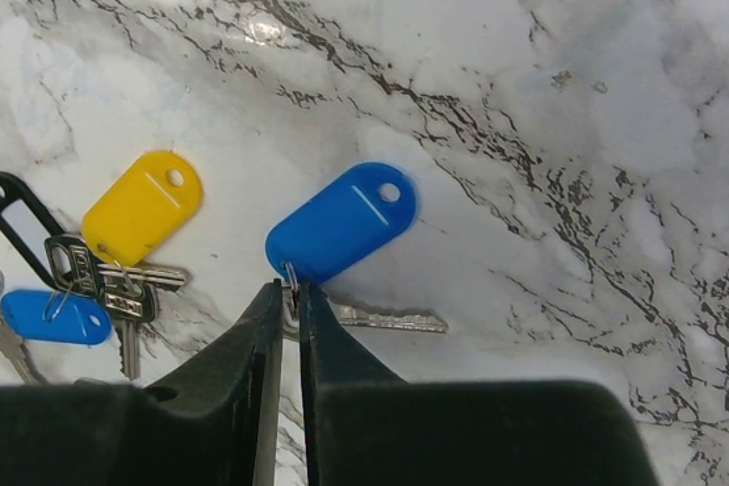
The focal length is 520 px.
1. From the camera's view, can you rule out the blue tag at pixel (368, 205) being to the left of the yellow tag at pixel (155, 196)?
Yes
2. After turning the printed photo 360 degrees, which side of the blue tag at pixel (368, 205) is the yellow tag at pixel (155, 196) on, left or right?
Left
